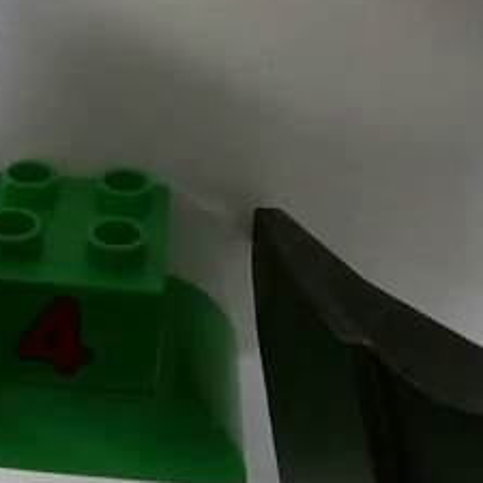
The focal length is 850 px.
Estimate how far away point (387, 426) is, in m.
0.070
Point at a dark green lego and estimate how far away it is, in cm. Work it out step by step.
Position in the image: (95, 361)
Opposite edges: (93, 179), (102, 475)
Apparent size = √((102 - 93)² + (475 - 179)²) = 296 px
Physical size ≈ 4.7 cm
Depth = focal length × physical size / apparent size = 850 × 4.7 / 296 = 13.5 cm
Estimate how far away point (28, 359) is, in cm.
12.5
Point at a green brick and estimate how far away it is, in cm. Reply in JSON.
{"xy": [59, 280], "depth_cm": 12.0}
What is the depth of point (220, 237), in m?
0.152
